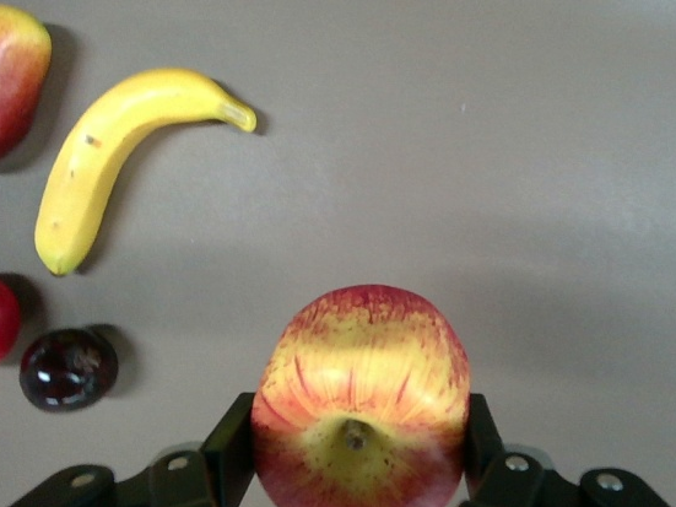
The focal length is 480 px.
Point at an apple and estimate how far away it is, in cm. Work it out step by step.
Position in the image: (360, 414)
Opposite edges: (252, 412), (468, 412)
Apparent span = 468 - 252 = 216 px
Physical span ≈ 6.1 cm
Distance from the camera = focal length * physical span / apparent span = 480 * 6.1 / 216 = 13.6 cm
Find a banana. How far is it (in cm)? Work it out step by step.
Position in the image: (161, 97)
Opposite edges: (36, 222), (214, 83)
Apparent span = sqrt((214 - 36)^2 + (222 - 83)^2) = 226 px
Physical span ≈ 16.0 cm
Distance from the camera = focal length * physical span / apparent span = 480 * 16.0 / 226 = 34.0 cm
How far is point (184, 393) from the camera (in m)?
0.38
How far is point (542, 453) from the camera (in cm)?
38.2
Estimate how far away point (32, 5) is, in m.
0.35
